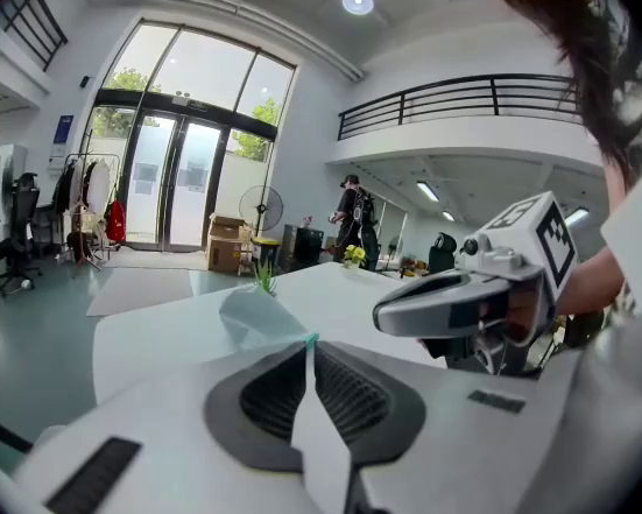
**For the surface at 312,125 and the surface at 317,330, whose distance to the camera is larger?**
The farther one is the surface at 312,125.

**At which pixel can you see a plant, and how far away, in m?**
263,277, 0.39 m

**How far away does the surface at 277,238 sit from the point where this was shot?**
Roughly 3.46 m from the viewpoint.

